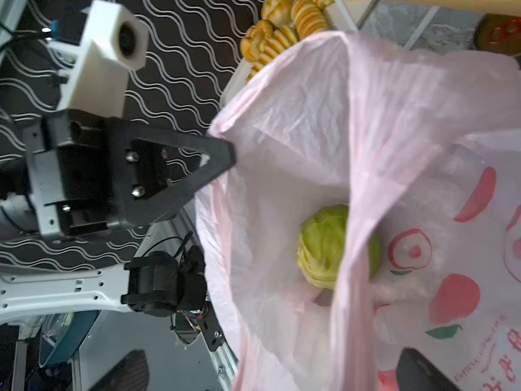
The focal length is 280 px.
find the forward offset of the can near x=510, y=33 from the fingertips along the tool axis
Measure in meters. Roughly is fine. 0.19 meters along the approach axis.
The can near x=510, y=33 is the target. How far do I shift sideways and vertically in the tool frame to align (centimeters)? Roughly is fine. It's 19 centimeters right and 10 centimeters up.
